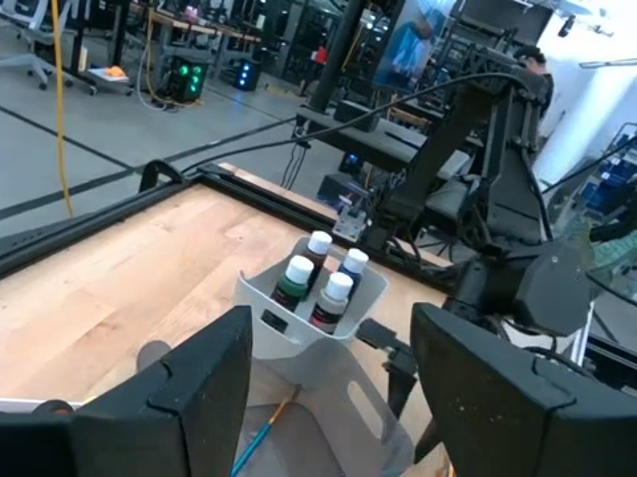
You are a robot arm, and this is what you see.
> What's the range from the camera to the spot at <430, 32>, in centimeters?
approximately 118.6cm
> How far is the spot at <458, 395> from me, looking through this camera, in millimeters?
approximately 83mm
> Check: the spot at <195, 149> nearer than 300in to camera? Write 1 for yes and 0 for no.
1
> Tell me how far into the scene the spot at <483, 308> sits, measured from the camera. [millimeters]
approximately 420mm
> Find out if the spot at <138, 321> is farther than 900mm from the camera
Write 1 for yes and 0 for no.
0
